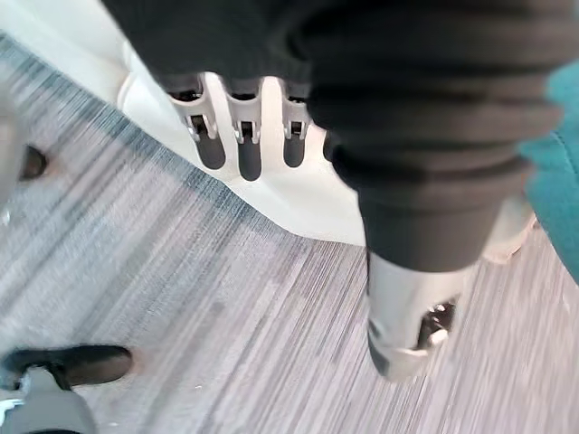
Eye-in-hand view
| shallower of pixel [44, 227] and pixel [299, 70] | pixel [299, 70] |
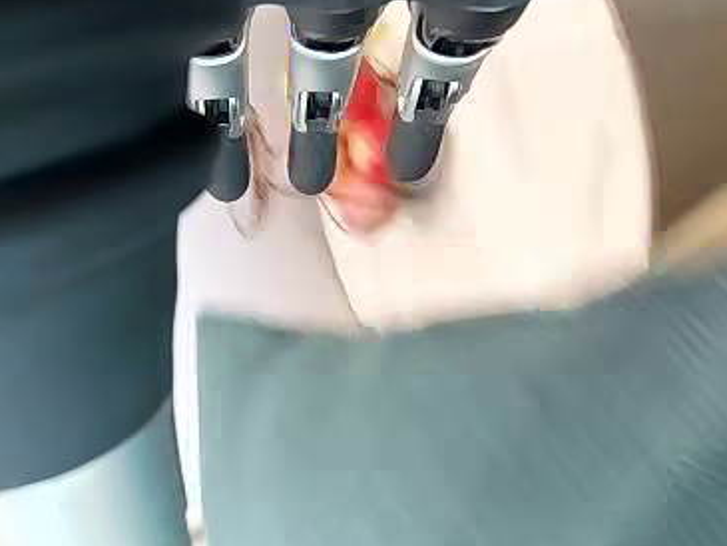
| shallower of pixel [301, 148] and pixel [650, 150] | pixel [301, 148] |
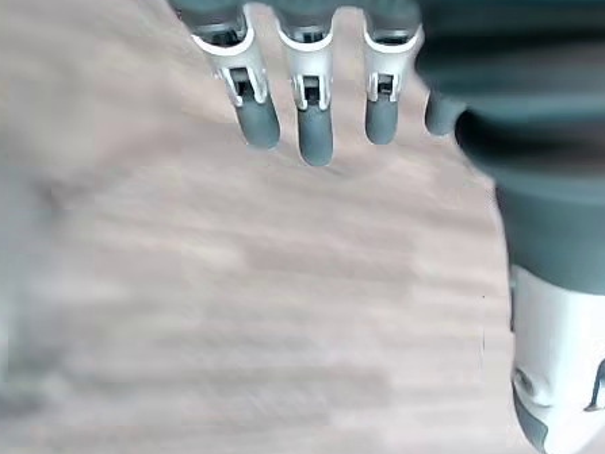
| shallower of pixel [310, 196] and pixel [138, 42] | pixel [138, 42] |
